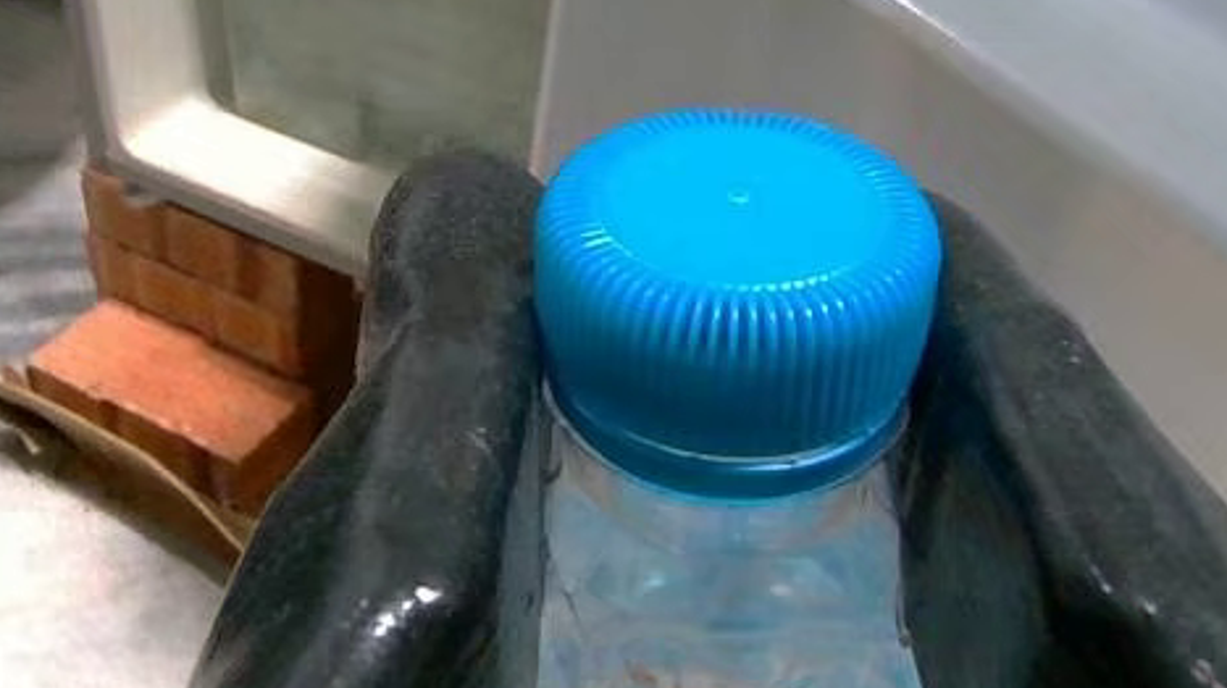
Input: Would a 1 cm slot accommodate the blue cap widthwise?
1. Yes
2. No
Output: 2.
